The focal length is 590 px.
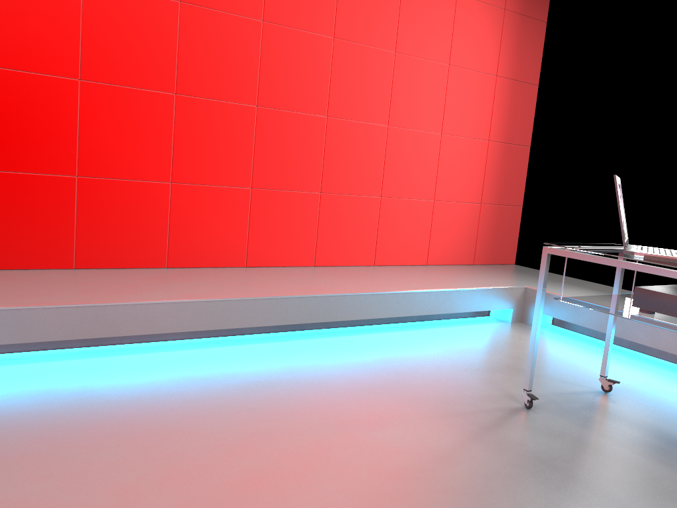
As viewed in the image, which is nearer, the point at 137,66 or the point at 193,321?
the point at 193,321

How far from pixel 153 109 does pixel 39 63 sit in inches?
23.0

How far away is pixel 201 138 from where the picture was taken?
3429 mm

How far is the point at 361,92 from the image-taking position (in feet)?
13.0

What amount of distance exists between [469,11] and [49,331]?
11.7 ft

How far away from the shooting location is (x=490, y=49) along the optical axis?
450 cm

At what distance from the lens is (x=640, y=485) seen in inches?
73.3

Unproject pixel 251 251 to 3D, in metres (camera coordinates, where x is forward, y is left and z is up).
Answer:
(3.72, 0.55, 0.01)

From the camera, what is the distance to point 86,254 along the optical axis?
320cm

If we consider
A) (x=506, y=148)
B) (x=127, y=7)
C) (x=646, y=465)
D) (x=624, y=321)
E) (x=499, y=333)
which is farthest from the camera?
(x=506, y=148)

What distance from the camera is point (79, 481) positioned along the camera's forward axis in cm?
160

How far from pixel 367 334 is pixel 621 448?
152 centimetres

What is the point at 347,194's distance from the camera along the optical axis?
13.2ft

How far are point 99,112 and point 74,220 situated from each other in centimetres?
59

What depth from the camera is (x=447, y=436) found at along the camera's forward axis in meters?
2.10

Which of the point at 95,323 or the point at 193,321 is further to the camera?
the point at 193,321

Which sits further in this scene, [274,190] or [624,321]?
[274,190]

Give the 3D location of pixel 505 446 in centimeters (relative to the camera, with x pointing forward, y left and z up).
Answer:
(206, -59, -67)

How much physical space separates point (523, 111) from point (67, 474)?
4.29 meters

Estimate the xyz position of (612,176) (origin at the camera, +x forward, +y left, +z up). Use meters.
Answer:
(4.29, -2.00, 0.57)

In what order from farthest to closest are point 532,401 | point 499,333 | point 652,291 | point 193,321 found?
point 499,333 > point 193,321 > point 532,401 > point 652,291

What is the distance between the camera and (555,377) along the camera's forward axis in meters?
2.87

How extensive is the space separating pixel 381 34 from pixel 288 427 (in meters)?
2.87
